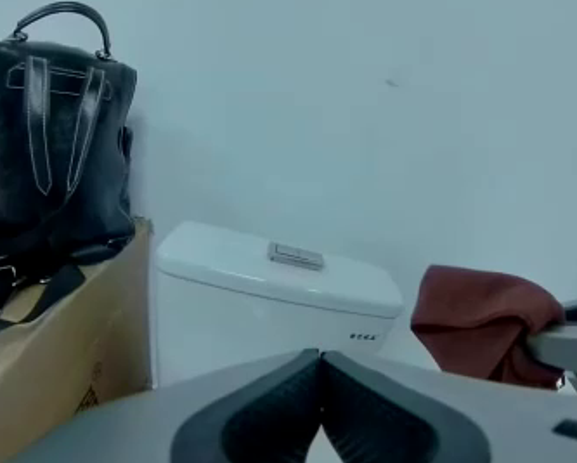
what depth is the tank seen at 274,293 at The camera is 33.2 centimetres from the tank seen at 274,293.
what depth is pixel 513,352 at The camera is 14.1 centimetres from pixel 513,352.
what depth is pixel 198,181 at The camera is 49.6 centimetres from pixel 198,181.
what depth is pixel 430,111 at The camera is 44.7 centimetres from pixel 430,111.
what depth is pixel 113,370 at The camera is 43.3 centimetres from pixel 113,370.
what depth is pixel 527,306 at The camera is 13.3 centimetres from pixel 527,306.
